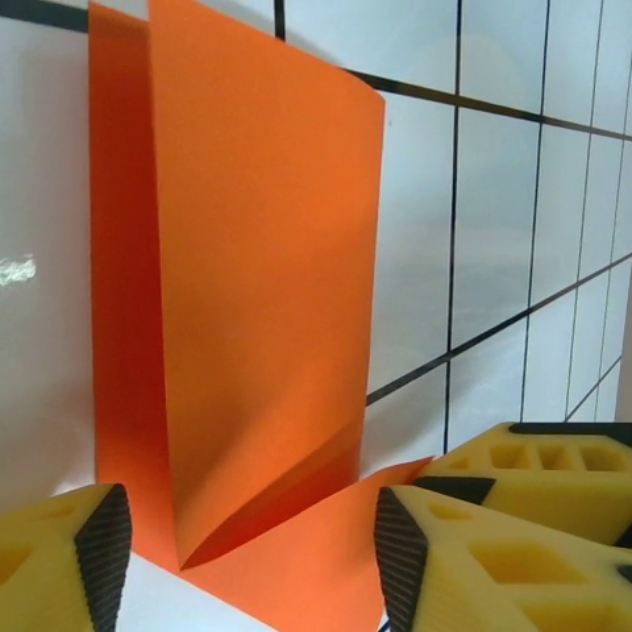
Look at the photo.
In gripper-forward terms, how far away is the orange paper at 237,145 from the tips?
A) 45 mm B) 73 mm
A) 45 mm
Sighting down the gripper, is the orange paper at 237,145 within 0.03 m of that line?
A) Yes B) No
B) No
